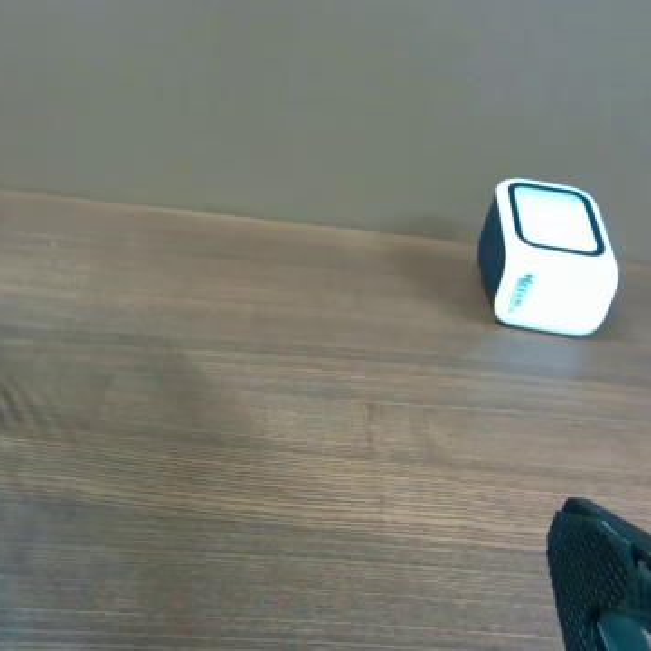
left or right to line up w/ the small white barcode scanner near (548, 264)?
right
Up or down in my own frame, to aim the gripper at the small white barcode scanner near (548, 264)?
down
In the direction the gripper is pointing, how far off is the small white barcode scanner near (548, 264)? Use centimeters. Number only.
35.7
